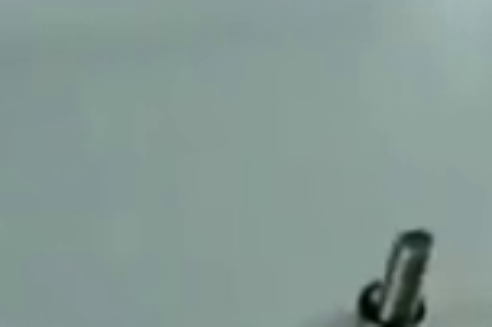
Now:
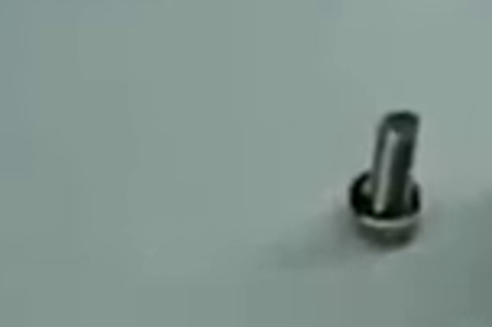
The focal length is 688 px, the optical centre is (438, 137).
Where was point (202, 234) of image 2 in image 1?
[212, 325]
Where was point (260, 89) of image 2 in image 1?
[278, 190]
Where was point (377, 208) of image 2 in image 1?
[383, 318]
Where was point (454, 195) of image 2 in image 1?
[457, 310]
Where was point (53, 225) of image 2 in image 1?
[68, 297]
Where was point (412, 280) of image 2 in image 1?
out of view
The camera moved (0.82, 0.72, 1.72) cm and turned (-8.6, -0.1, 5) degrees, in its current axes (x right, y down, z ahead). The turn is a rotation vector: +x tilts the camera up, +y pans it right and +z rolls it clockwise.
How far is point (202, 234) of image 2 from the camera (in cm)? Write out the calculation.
Match in image 1: (212, 325)
Lens distortion: too large to triangulate
Depth by eye ≈ 31.1 cm
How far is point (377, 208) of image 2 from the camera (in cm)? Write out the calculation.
Match in image 1: (383, 318)
Lens distortion: small
With the camera's turn undone = (383, 318) rotated by (8.6, 0.1, -5) degrees = (397, 215)
Parallax in x = 397 − 377 = 20 px
Pixels from centre = 397 − 438 = -41 px
Depth = (focal length × move right − pixels from centre × move ahead) / parallax = (688 × 0.82 − (-41) × 1.72) / 20 = (564.16 − (-70.52)) / 20 = 634.68 / 20 = 31.7 cm
